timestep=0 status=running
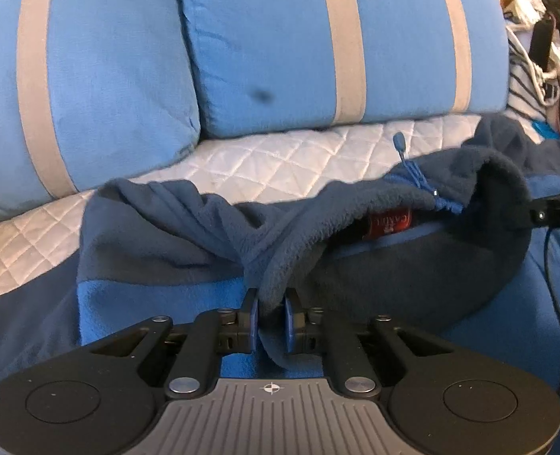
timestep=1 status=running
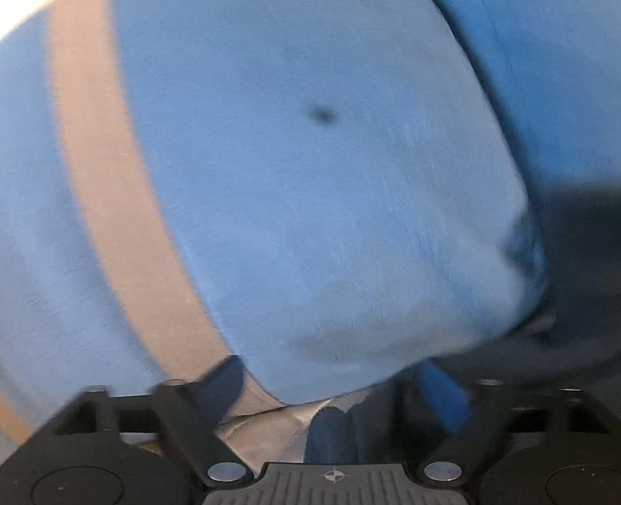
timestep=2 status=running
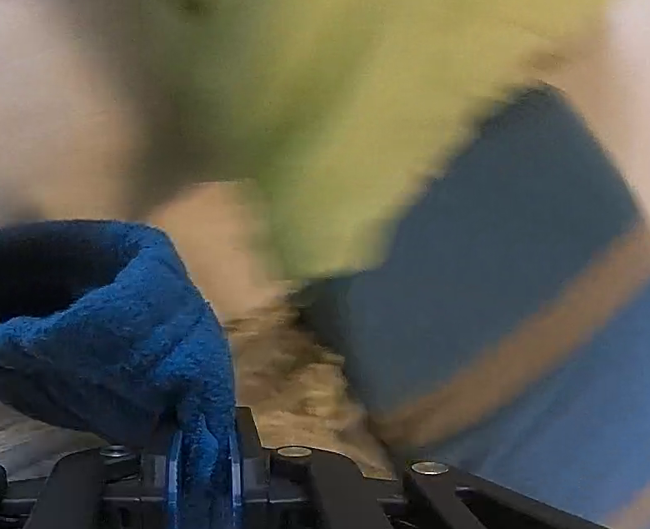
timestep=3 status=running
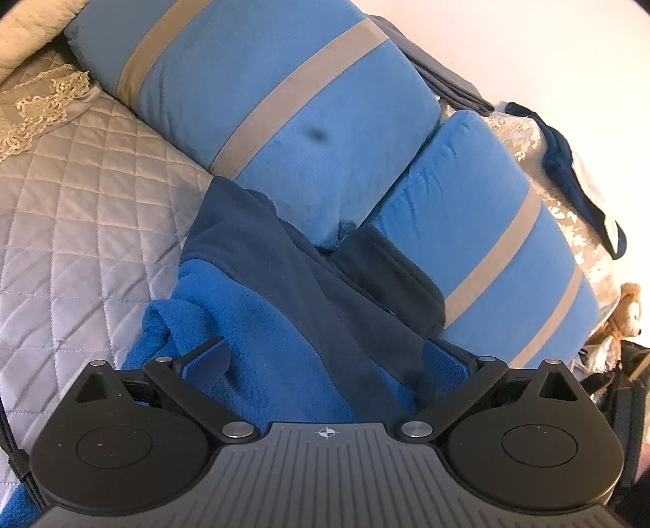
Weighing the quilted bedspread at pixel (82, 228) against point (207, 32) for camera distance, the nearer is the quilted bedspread at pixel (82, 228).
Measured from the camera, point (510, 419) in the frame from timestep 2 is 552 mm away.
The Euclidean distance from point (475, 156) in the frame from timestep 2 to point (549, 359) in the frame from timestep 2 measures 198 mm.
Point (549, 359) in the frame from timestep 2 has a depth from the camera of 552 mm.
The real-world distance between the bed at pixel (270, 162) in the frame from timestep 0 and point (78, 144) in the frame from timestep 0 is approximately 247 mm.
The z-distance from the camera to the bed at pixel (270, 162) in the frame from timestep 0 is 352 mm.
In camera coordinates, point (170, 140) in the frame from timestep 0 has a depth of 346 mm.
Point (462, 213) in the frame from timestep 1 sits 182 mm from the camera.
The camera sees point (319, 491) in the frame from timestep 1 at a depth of 57 mm.
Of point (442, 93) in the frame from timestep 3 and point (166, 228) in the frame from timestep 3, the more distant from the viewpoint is point (442, 93) in the frame from timestep 3.
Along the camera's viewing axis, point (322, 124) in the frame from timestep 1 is 171 mm out.
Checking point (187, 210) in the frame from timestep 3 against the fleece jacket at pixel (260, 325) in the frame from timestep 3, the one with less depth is the fleece jacket at pixel (260, 325) in the frame from timestep 3.
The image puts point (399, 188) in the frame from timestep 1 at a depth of 177 mm.
